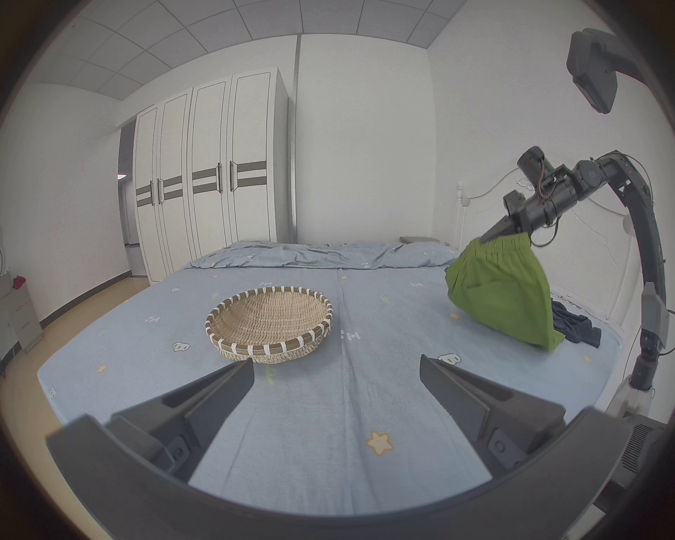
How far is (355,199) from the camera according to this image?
6.003ft

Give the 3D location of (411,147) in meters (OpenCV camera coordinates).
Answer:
(0.805, -1.323, 1.663)

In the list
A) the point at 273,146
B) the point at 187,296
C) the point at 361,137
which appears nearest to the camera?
the point at 187,296

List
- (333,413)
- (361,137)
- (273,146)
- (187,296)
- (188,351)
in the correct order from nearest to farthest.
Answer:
(333,413) → (188,351) → (187,296) → (273,146) → (361,137)

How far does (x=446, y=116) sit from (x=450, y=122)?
112mm

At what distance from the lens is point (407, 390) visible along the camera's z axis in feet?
0.882

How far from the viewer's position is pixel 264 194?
128.3 centimetres

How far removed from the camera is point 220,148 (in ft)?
3.694

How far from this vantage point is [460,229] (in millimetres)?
1363

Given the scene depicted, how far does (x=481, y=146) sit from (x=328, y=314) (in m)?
1.622

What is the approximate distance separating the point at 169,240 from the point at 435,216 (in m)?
2.748

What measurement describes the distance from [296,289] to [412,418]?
16.13 inches

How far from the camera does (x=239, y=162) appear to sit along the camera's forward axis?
3.877ft

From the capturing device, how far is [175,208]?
1238 mm

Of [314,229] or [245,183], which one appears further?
[314,229]

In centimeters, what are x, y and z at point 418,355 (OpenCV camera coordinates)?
(17.3, 18.2, 34.8)

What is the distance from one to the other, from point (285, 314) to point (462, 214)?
1571mm

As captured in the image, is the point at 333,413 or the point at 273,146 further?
the point at 273,146

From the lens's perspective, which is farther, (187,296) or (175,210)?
(175,210)

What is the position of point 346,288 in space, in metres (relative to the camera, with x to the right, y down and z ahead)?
(0.037, 0.066, 0.676)

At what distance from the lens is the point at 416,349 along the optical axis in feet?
1.202

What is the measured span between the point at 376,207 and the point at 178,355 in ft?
6.366

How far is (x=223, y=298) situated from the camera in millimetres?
581
